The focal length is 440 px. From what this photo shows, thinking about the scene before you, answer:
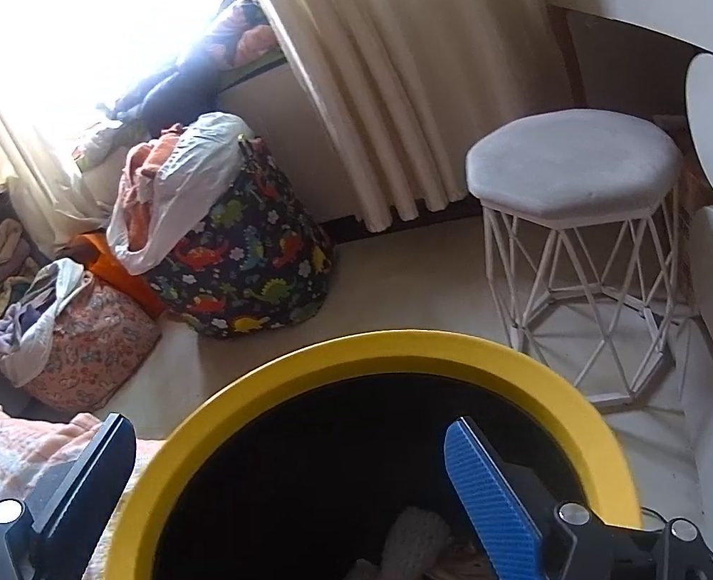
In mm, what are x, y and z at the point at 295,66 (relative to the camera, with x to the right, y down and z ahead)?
(-138, -576, 1016)

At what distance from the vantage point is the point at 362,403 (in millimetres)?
284

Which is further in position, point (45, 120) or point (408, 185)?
point (45, 120)

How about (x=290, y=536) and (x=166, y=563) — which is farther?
(x=290, y=536)

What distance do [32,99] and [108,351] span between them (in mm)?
1053

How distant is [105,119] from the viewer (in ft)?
5.166

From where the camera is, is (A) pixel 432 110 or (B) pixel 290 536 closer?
(B) pixel 290 536

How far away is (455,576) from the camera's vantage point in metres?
0.303

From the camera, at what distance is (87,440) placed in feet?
1.157

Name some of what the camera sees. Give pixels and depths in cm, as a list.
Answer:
- white stool (575,174): 51.5 cm
- dinosaur-print bag (251,260): 110.4 cm
- yellow-rimmed bin (365,349): 27.9 cm

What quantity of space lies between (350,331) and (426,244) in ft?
1.229

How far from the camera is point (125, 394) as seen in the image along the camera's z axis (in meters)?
1.292

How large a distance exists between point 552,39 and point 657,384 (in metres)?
0.825

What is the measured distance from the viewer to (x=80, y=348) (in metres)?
1.202

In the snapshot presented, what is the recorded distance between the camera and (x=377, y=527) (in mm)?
346

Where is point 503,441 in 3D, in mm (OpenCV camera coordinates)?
(92, 90, 245)

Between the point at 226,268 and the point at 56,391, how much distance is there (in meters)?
0.767

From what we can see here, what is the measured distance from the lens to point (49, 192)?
1.365m
